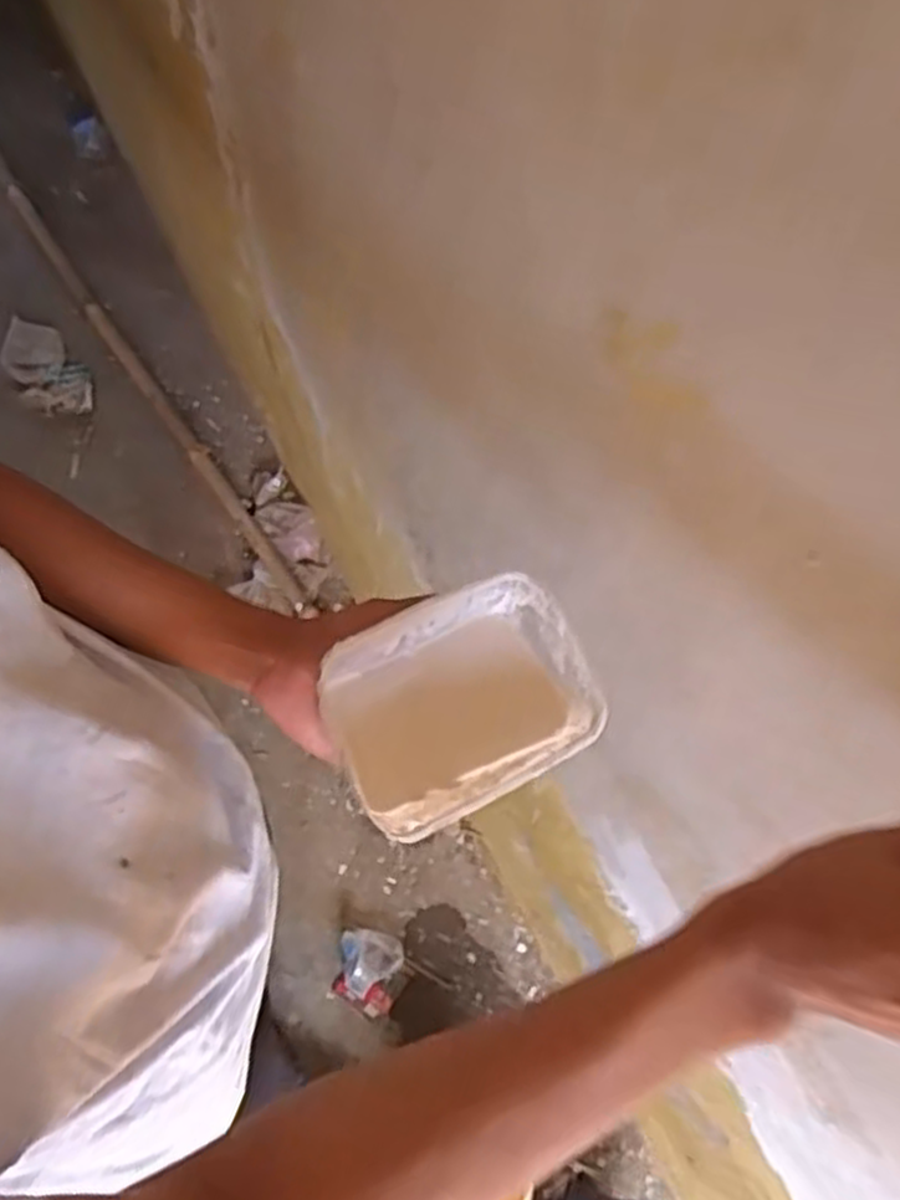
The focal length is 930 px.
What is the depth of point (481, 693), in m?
0.529
